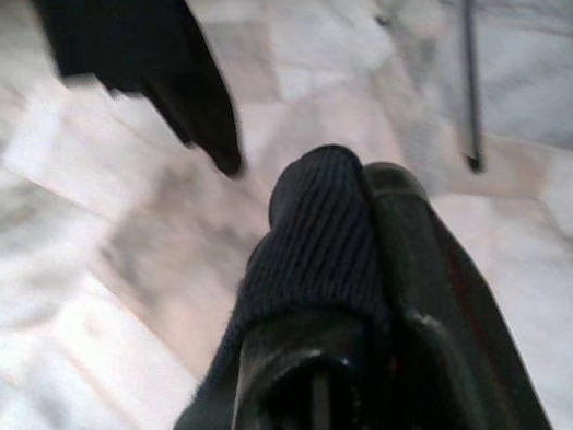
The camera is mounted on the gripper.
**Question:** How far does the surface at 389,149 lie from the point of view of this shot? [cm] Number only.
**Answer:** 84.3

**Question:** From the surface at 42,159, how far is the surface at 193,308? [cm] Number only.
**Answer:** 48.8

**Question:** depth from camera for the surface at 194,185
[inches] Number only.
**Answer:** 34.1

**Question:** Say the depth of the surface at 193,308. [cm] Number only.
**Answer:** 77.0

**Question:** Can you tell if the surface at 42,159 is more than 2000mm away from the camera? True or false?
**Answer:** False.

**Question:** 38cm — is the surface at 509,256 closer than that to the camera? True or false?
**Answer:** False.

